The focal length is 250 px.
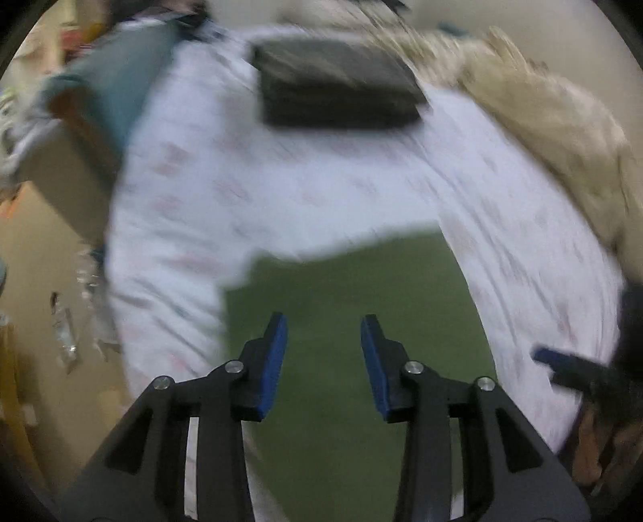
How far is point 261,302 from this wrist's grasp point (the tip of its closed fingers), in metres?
0.117

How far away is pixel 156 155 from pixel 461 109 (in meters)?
0.736

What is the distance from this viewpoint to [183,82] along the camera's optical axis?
16.67 inches

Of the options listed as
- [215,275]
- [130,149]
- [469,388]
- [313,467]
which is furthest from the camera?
[130,149]

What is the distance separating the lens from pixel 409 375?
71 millimetres

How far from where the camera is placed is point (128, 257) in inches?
8.95

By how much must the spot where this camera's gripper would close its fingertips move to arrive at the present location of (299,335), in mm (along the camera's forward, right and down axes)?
(86, -21, 36)

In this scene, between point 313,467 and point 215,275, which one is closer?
point 313,467

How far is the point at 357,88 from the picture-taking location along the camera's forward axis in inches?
12.39

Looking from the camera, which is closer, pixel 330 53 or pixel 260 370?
pixel 260 370

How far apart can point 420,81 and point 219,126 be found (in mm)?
658

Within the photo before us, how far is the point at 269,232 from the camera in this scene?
0.275m

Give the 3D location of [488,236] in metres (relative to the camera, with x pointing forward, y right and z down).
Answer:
(0.322, 0.257, -0.033)

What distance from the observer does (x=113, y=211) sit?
25.4 cm

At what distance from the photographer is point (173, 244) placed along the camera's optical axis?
248mm

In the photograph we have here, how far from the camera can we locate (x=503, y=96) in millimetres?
467

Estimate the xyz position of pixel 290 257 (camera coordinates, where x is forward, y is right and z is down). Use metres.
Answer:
(0.264, -0.034, 0.000)

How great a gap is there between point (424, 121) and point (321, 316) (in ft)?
1.510

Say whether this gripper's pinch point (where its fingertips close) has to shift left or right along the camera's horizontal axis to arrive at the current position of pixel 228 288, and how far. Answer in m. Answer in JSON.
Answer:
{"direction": "left", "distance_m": 0.094}

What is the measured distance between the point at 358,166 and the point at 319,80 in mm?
147

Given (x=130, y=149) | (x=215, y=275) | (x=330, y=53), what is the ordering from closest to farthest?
(x=215, y=275) → (x=130, y=149) → (x=330, y=53)

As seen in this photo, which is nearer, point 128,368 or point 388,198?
point 128,368

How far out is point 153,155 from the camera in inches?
11.39

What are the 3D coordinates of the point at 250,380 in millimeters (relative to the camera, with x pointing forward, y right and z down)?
(72, -23, 40)

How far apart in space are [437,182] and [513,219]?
16.6 centimetres

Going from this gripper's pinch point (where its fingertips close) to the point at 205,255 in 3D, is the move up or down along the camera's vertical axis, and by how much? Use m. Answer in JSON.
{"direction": "up", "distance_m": 0.037}

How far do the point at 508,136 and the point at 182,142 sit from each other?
82.0 cm
